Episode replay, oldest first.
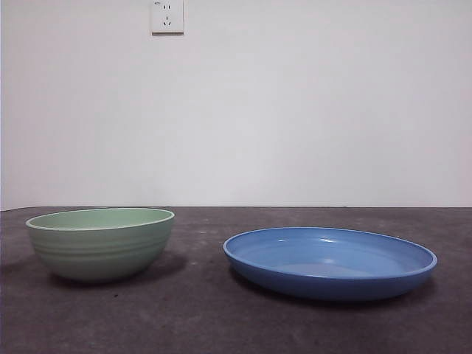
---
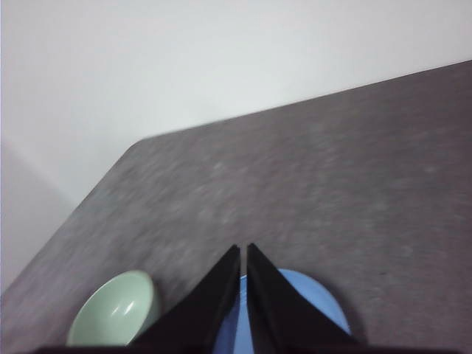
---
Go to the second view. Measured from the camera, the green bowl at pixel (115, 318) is 20.0 in away.
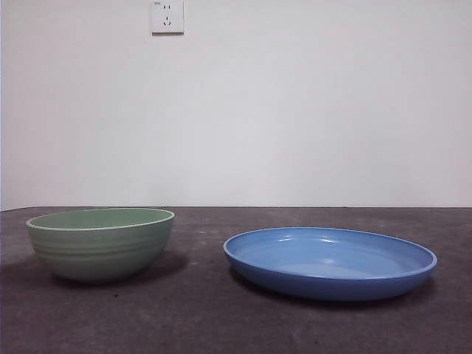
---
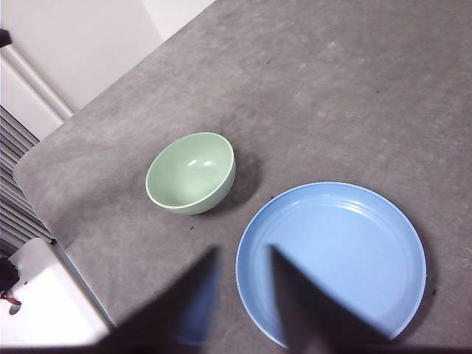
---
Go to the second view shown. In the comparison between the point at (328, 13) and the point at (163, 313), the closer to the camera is the point at (163, 313).
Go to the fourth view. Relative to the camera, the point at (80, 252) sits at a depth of 20.0 in.
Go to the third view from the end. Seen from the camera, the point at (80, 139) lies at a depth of 46.0 in.
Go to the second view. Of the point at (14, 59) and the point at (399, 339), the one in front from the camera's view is the point at (399, 339).
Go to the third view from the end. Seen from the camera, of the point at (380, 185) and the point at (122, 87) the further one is the point at (122, 87).
